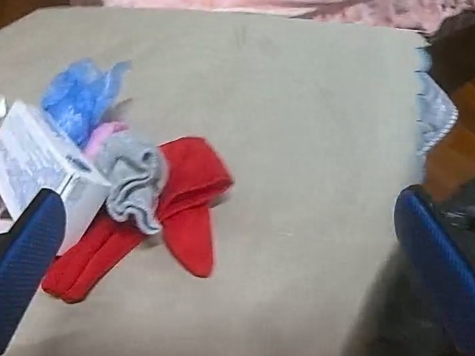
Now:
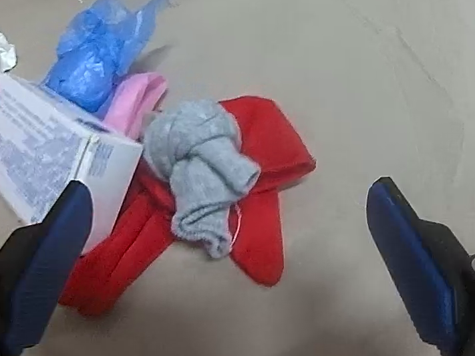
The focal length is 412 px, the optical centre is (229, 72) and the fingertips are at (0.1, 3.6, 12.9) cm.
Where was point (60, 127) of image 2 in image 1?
[53, 160]
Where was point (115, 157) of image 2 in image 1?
[90, 190]
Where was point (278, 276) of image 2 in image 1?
[210, 270]
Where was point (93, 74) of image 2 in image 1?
[74, 123]
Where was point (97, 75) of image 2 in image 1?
[77, 123]
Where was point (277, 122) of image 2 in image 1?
[206, 155]
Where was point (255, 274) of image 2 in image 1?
[192, 269]
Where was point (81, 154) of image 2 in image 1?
[65, 184]
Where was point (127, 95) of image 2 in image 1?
[99, 139]
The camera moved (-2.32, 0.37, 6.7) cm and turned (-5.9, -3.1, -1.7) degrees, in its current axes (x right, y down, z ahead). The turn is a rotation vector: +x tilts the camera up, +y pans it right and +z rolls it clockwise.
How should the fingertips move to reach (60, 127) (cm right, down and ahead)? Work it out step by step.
In image 1: (53, 160)
Lens distortion: too large to triangulate
Depth: about 16.0 cm
Right of the camera: about -7.0 cm
Down from the camera: about 2.3 cm
Offset = (right, down, depth) - fingertips = (-7.0, 2.3, 16.0) - (0.1, 3.6, 12.9) = (-7.1, -1.3, 3.1) cm
If I closed now, would that point be between the fingertips? no
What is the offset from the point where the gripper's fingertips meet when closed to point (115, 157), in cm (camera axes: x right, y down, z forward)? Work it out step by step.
In image 1: (90, 190)
Lens distortion: too large to triangulate
Depth: about 15.7 cm
Right of the camera: about -4.5 cm
Down from the camera: about 3.4 cm
Offset = (right, down, depth) - fingertips = (-4.5, 3.4, 15.7) - (0.1, 3.6, 12.9) = (-4.6, -0.2, 2.8) cm
If I closed now, would that point be between the fingertips? no
